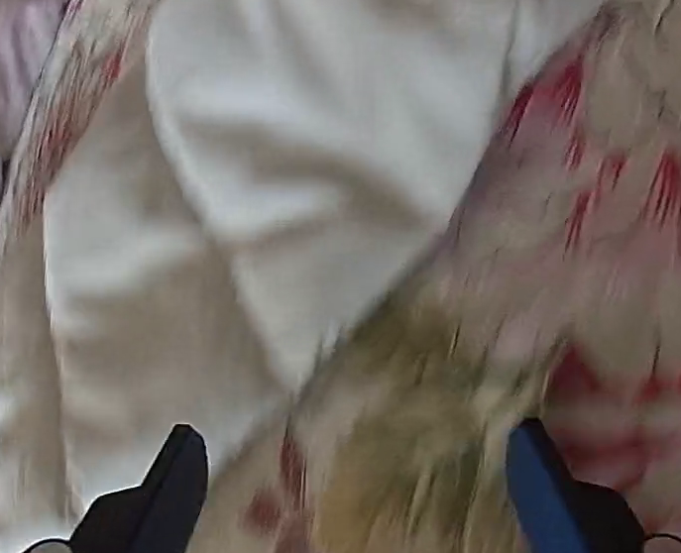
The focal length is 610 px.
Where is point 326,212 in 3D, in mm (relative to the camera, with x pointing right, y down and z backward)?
(-3, -14, -131)

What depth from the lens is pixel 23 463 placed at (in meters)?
0.206

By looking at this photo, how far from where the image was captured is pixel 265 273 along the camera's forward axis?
5.58 inches

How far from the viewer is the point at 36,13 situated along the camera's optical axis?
1.325 ft

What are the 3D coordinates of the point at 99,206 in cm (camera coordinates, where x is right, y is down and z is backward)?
(-8.3, -2.4, -19.9)

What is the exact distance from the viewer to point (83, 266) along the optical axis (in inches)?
7.91

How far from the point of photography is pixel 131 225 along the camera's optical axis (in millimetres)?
187

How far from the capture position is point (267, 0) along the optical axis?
0.137 m

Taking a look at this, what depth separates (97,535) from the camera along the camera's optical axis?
8.1 cm

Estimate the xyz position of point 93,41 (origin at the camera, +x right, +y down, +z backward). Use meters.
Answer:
(-0.167, -0.158, -0.366)

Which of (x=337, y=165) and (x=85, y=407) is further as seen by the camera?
(x=85, y=407)

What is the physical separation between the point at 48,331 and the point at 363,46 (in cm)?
17.3

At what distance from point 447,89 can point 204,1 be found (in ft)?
0.295

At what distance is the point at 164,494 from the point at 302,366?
0.052 metres

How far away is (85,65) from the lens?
1.254ft

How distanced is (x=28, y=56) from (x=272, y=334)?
394mm

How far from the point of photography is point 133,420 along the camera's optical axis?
0.167m

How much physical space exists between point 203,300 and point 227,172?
0.116 feet

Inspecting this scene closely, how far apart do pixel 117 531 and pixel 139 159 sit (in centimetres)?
13.8

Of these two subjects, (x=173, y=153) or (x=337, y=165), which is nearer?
(x=337, y=165)
